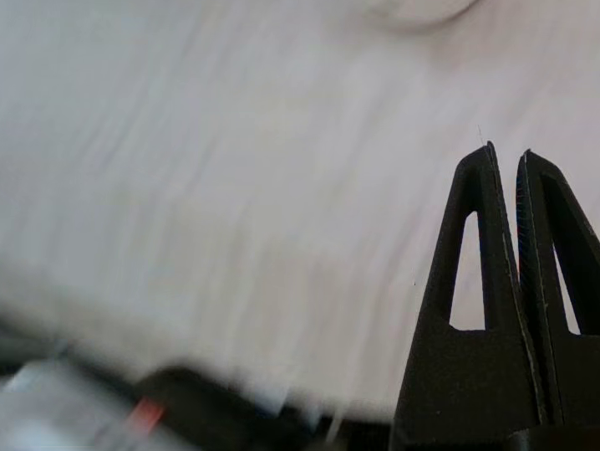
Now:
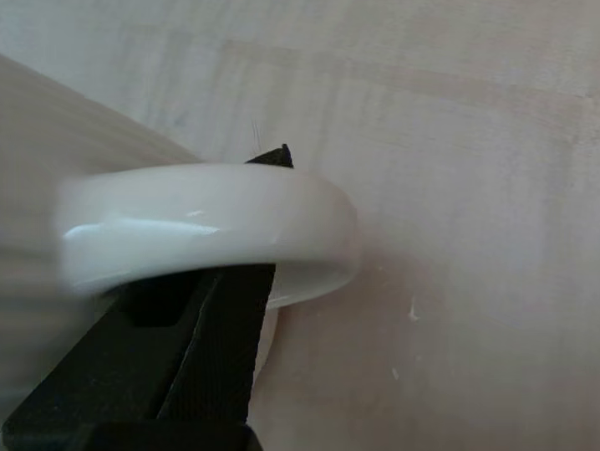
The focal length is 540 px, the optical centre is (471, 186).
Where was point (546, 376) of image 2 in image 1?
out of view
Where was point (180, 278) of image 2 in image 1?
on the gripper
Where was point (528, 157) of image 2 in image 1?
out of view
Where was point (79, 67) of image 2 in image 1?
out of view
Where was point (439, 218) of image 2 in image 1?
out of view
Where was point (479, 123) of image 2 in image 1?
out of view
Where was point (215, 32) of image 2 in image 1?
out of view
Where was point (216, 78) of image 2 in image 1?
out of view
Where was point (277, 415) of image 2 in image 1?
out of view
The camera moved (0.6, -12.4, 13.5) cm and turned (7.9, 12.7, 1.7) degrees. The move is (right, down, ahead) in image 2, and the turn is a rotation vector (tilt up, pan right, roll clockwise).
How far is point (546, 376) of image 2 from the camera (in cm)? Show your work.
Match in image 1: out of view, so can't triangulate
Depth by eye ~ 14.2 cm
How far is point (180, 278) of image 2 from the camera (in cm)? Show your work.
Match in image 1: it moves with the camera, so can't triangulate
Depth by eye ~ 8.0 cm
